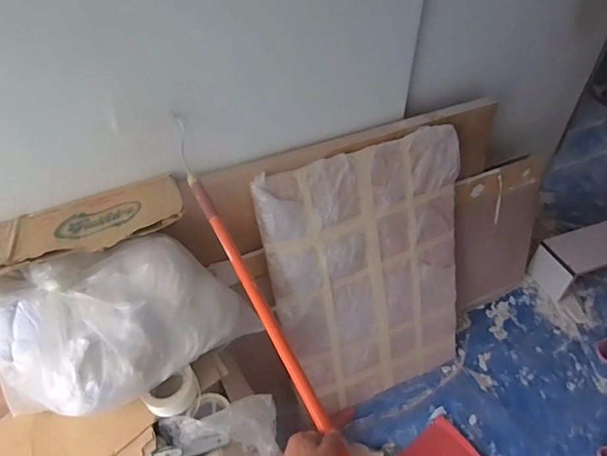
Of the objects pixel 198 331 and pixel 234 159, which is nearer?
pixel 198 331

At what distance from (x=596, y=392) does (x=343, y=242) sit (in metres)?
1.094

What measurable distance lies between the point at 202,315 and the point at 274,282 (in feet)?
1.020

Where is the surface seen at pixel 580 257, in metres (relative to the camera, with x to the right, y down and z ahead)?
(1.180, 0.125, 1.962)

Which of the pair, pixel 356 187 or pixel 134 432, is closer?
pixel 134 432

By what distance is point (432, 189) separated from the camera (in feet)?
4.386

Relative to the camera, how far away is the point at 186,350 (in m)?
0.959

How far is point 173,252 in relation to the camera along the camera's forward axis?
3.245ft

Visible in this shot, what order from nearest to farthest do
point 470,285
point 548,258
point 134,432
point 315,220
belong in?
point 134,432
point 315,220
point 470,285
point 548,258

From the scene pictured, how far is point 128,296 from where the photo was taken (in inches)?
35.83

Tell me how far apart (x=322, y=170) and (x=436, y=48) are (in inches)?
27.96

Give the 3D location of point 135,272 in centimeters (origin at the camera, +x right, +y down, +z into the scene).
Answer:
(-33.8, 9.0, 93.1)

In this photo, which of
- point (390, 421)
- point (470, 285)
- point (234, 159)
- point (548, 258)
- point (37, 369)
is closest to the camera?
point (37, 369)

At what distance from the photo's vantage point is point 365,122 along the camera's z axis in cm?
127.9

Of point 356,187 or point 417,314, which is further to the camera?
point 417,314

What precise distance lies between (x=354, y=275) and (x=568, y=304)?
105.5cm

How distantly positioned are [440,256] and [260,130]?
67.3cm

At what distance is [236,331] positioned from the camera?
42.29 inches

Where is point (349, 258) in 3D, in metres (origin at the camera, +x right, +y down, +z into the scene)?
(0.131, 0.086, 1.298)

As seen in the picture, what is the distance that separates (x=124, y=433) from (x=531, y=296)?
1.592 m

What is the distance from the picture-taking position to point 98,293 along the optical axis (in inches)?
36.71

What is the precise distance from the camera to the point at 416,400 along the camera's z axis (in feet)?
5.085

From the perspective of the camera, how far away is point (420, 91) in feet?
5.333
